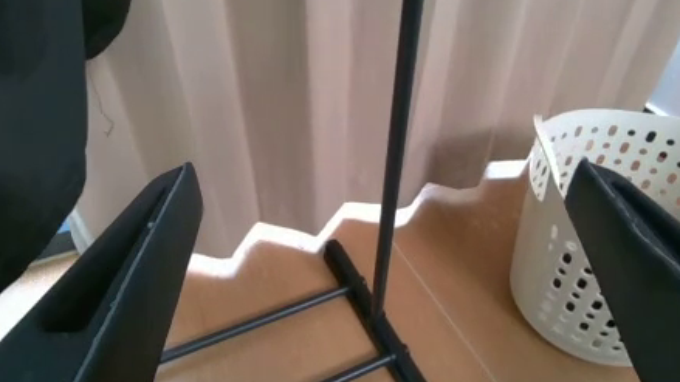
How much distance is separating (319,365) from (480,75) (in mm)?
639

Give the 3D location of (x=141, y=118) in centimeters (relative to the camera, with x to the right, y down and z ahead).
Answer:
(-30.7, -11.2, 78.8)

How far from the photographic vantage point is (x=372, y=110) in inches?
38.89

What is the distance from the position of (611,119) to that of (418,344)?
55.9cm

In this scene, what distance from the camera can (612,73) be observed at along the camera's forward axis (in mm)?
1220

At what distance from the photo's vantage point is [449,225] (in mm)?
1153

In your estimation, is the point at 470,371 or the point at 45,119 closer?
the point at 45,119

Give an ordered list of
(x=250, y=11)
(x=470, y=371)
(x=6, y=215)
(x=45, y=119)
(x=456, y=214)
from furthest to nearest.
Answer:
(x=456, y=214) → (x=470, y=371) → (x=250, y=11) → (x=45, y=119) → (x=6, y=215)

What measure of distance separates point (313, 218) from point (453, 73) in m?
0.407

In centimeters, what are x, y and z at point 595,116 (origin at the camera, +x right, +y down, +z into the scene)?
(48.3, -14.0, 94.5)

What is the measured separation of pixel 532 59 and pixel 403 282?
1.779 ft

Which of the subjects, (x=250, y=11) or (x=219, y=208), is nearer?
(x=250, y=11)

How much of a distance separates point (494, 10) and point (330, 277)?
0.603m

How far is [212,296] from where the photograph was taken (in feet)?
3.244

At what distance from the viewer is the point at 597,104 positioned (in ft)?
4.154

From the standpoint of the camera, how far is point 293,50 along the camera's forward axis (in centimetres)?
79.6

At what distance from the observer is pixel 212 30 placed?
76.0 centimetres

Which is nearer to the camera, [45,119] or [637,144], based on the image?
[45,119]

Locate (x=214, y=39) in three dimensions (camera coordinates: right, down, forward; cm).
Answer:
(-19.0, -22.9, 76.9)

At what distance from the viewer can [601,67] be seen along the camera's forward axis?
1180 mm

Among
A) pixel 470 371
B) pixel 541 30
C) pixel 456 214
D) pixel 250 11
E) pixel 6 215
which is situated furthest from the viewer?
pixel 456 214

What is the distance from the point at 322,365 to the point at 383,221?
30.6 cm

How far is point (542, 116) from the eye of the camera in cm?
120.2
